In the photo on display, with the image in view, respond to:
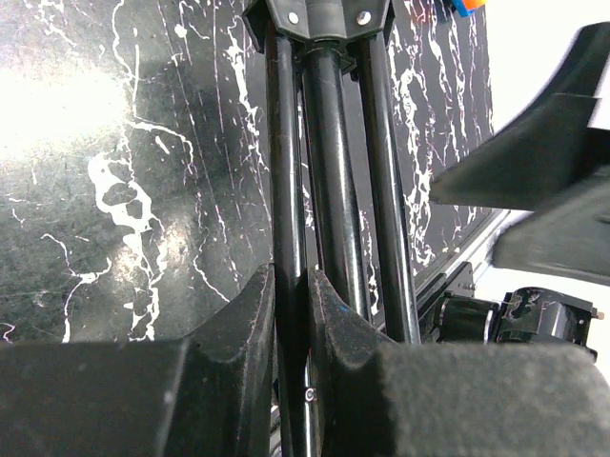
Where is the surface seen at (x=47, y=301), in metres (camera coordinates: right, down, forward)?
(-0.114, 0.032, 0.167)

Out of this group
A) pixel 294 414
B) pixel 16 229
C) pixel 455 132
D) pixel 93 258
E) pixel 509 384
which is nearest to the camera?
pixel 509 384

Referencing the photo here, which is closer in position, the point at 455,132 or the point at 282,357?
the point at 282,357

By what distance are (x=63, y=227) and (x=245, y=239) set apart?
106mm

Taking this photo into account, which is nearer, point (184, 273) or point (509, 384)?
point (509, 384)

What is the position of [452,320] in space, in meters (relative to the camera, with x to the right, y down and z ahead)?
(0.183, 0.106, 0.442)

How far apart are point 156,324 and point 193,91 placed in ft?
0.436

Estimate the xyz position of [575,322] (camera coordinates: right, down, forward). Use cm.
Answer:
(27.6, 9.0, 36.6)

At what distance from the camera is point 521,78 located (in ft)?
1.782

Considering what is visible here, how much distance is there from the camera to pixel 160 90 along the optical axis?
19.9 cm

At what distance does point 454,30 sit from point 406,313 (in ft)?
1.462

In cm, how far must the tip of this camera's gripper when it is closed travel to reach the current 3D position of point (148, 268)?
9.4

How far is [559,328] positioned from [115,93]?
0.422m

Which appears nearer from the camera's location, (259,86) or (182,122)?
(182,122)

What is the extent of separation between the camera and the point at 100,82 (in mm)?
177

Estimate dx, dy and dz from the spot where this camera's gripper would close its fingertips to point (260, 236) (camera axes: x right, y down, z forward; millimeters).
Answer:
(-24, -15, 106)

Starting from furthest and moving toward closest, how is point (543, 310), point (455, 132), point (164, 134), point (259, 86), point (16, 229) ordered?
point (455, 132) > point (543, 310) > point (259, 86) > point (164, 134) > point (16, 229)

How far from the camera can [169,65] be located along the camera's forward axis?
20.1cm

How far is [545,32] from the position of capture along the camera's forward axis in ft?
1.664

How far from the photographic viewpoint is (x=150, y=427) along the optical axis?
1.16 inches

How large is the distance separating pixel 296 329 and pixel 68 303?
115mm

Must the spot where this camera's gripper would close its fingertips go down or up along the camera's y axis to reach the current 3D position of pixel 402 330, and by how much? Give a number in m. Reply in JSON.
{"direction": "down", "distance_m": 0.020}

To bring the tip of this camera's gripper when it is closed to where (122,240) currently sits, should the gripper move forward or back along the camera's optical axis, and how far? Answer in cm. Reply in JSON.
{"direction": "forward", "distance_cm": 4.0}

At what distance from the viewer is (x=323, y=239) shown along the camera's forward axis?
15.6 centimetres

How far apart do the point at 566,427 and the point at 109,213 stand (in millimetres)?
195

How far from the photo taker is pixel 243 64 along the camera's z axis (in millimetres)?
236

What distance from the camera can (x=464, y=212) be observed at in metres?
0.514
